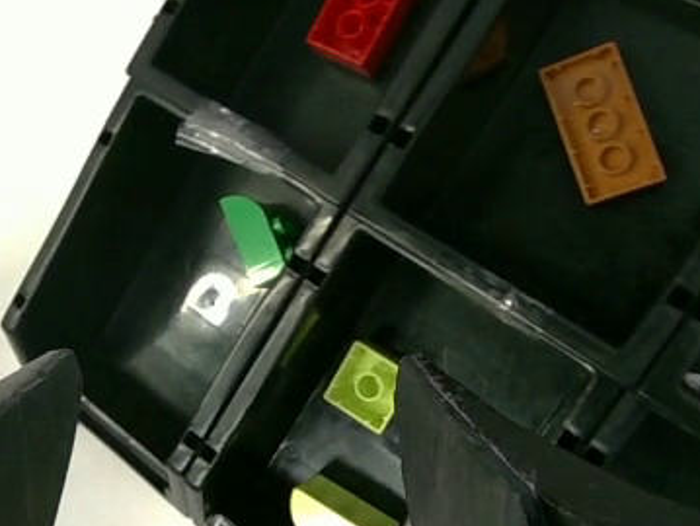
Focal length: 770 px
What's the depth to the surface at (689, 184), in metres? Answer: Roughly 0.340 metres from the viewpoint.
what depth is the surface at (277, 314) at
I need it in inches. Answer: It's about 12.2 inches away.
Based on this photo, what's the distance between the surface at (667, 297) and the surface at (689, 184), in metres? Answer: It comes to 0.094 metres.
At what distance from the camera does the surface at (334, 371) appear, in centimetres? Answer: Somewhere near 37.8 centimetres.
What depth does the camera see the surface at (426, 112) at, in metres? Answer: Roughly 0.294 metres.
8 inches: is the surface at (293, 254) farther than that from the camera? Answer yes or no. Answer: Yes.
